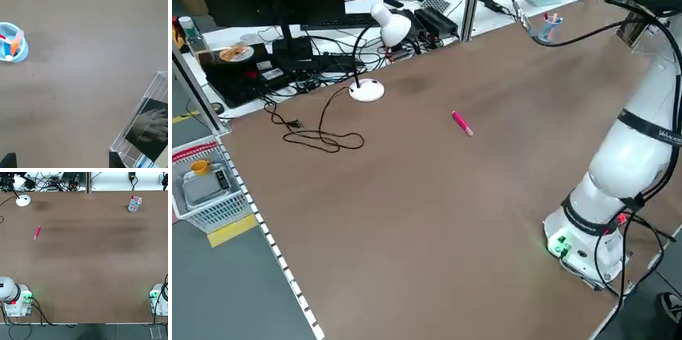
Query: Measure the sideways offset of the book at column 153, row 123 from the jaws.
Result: right 25.1 cm
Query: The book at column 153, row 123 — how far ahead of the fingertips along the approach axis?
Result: 31.4 cm
